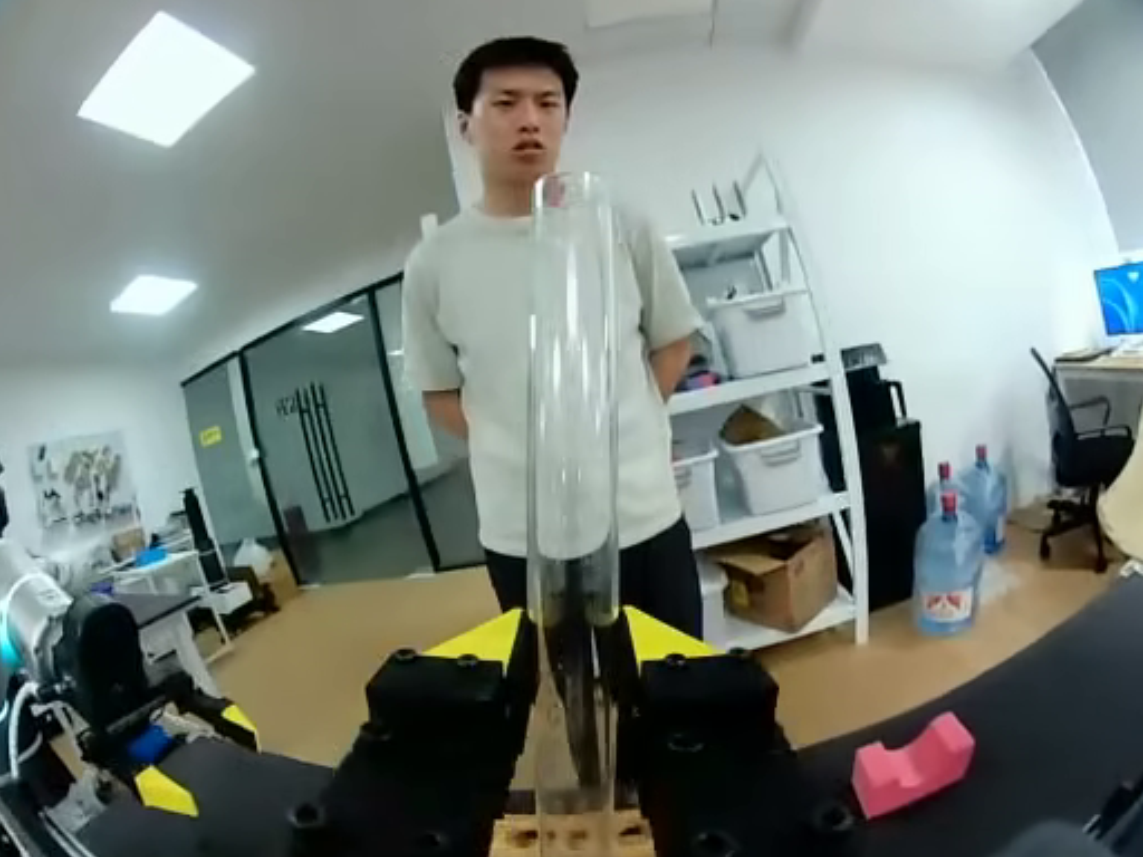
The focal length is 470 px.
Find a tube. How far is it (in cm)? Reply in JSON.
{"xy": [570, 311], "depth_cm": 11.4}
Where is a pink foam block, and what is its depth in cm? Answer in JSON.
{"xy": [889, 780], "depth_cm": 19.2}
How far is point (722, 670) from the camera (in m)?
0.077
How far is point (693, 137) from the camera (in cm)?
167.3
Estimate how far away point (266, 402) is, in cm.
352.3
